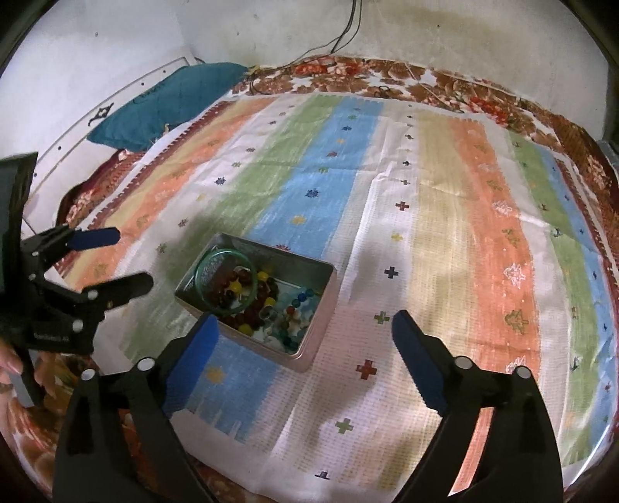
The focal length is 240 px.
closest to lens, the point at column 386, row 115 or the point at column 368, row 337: point at column 368, row 337
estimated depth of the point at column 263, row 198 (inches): 14.9
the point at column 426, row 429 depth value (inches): 6.3
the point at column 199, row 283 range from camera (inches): 9.2
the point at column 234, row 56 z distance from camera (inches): 32.8
